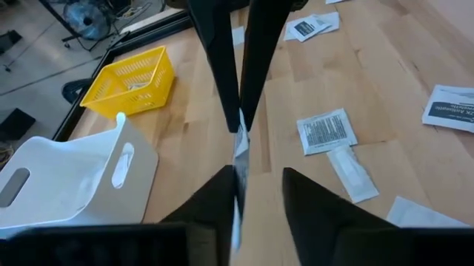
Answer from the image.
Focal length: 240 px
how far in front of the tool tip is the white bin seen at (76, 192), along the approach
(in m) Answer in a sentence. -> The axial distance from the jaws to the white bin seen at (76, 192) is 0.206 m.
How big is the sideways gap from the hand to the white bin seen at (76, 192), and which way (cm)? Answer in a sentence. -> To be in line with the white bin seen at (76, 192), the fingertips should slide 25.3 cm to the left.
